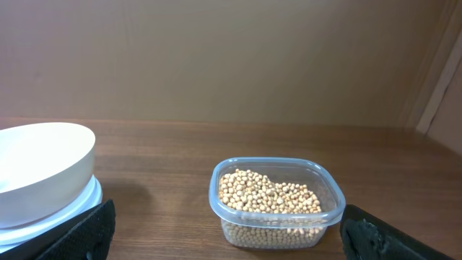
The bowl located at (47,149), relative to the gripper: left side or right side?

Left

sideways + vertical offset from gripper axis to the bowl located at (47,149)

Left 28.0 centimeters, down 10.3 centimeters

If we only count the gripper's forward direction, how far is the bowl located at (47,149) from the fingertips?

About 23.7 centimeters

